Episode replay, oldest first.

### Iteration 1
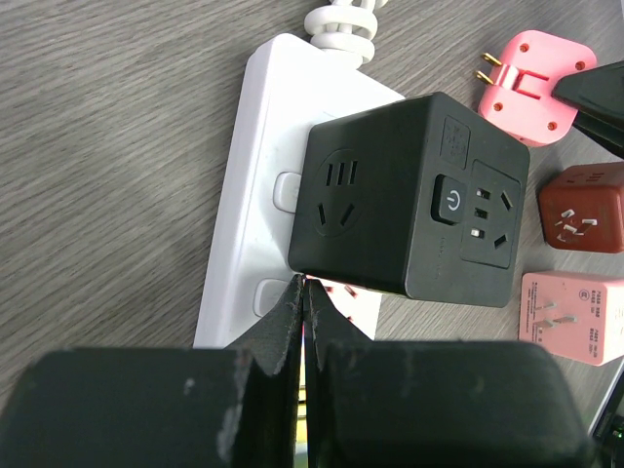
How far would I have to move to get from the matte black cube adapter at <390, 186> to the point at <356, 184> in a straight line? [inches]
approx. 0.6 inches

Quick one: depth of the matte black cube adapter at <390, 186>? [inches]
approx. 4.3 inches

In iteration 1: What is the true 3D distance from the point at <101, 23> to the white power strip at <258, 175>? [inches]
approx. 3.1 inches


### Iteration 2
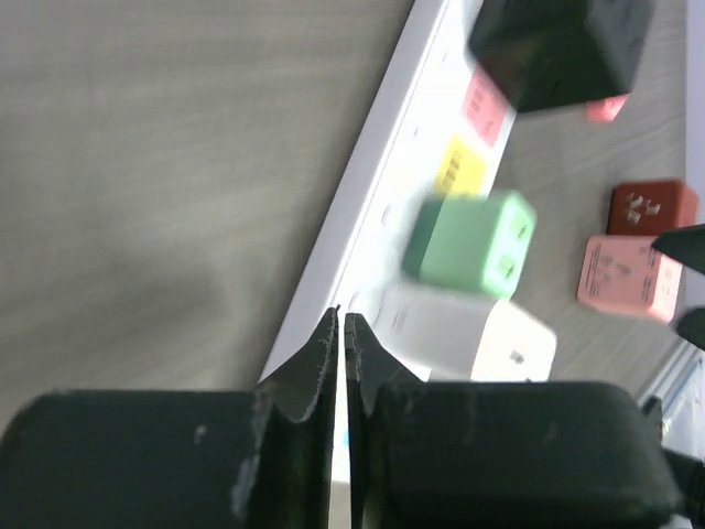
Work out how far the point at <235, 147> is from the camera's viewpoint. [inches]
approx. 6.9 inches

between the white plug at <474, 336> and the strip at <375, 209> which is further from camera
the strip

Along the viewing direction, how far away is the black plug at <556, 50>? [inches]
approx. 7.7 inches

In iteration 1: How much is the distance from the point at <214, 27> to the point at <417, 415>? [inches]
approx. 6.7 inches

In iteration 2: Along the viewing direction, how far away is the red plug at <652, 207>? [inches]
approx. 14.9 inches

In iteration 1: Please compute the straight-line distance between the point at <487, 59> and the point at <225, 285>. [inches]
approx. 9.5 inches

